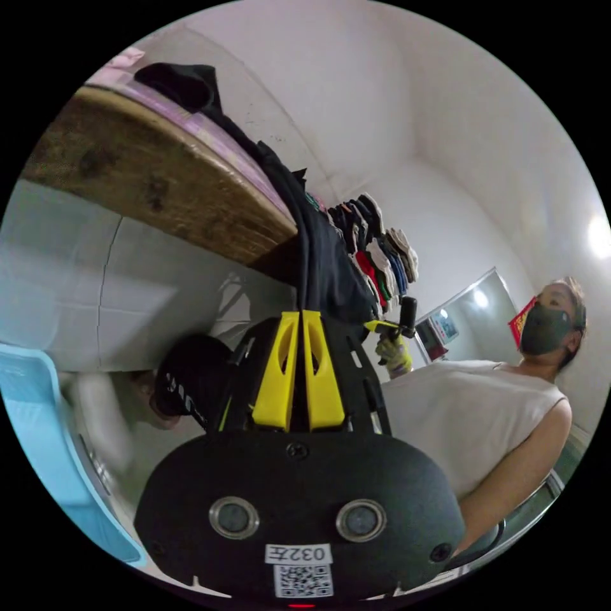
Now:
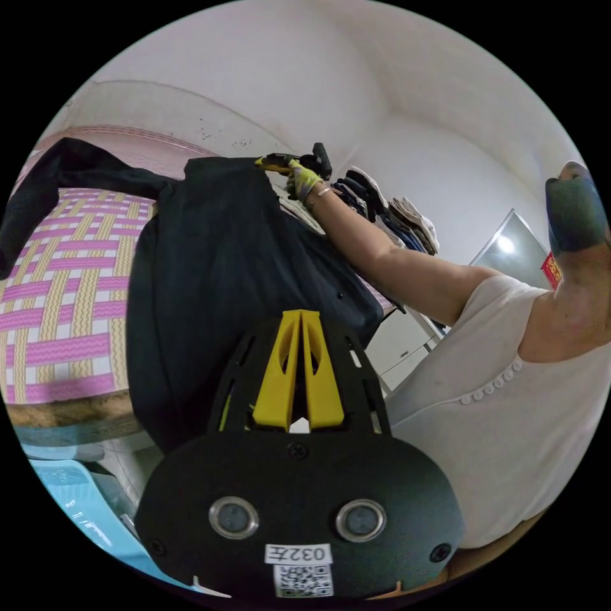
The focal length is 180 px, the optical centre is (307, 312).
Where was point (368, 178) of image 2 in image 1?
[375, 205]
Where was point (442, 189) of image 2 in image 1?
[435, 233]
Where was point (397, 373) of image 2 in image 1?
hidden
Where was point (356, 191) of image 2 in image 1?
[362, 214]
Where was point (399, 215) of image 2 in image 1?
[392, 242]
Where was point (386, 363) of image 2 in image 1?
hidden
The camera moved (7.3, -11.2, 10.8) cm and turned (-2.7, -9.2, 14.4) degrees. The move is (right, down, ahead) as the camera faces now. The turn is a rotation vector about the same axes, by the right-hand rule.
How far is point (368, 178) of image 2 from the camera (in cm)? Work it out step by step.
Match in image 1: (375, 205)
Lens distortion: too large to triangulate
Estimated depth: about 78.8 cm
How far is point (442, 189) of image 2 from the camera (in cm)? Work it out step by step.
Match in image 1: (435, 233)
Lens distortion: too large to triangulate
Estimated depth: about 125.1 cm
